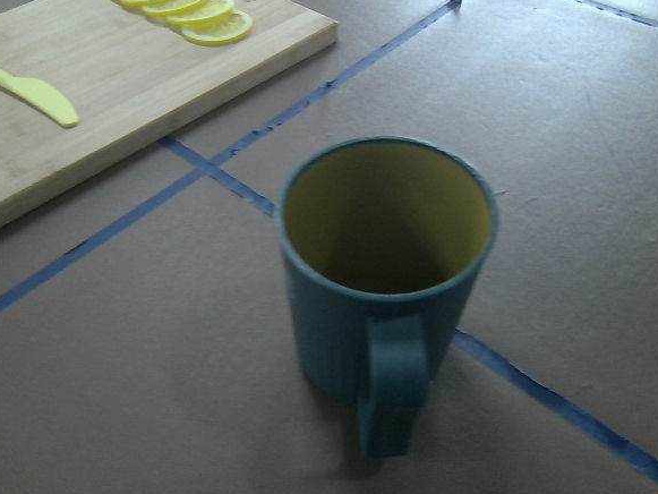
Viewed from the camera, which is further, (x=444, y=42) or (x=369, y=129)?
(x=444, y=42)

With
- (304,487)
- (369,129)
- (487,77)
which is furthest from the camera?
(487,77)

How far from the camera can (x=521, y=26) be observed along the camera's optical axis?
473 mm

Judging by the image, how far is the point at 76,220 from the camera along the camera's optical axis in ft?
1.063

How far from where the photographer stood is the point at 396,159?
227 millimetres

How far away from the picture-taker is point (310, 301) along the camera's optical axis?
190 millimetres

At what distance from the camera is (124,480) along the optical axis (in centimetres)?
22.2

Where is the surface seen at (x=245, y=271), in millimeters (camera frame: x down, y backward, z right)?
(14, -296, -47)

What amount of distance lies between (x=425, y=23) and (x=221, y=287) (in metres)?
0.329

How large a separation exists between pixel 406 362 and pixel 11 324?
21.8cm

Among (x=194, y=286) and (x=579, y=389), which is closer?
(x=579, y=389)

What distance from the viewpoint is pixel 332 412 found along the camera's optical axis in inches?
9.49

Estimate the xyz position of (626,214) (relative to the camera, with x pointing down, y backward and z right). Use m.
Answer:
(-0.020, -0.320, 0.181)

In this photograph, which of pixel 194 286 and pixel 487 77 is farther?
pixel 487 77

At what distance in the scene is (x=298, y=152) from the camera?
14.29 inches

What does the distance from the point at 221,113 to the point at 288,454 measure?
0.260 meters

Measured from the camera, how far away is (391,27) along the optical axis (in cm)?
47.4

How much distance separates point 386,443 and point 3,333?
20.5 centimetres

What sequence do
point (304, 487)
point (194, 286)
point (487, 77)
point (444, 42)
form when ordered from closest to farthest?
point (304, 487) < point (194, 286) < point (487, 77) < point (444, 42)

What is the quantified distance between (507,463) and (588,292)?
11.0cm

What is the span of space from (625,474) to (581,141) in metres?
0.229

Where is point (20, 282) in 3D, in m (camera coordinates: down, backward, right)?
(0.020, -0.293, -0.172)

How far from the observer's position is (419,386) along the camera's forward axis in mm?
165
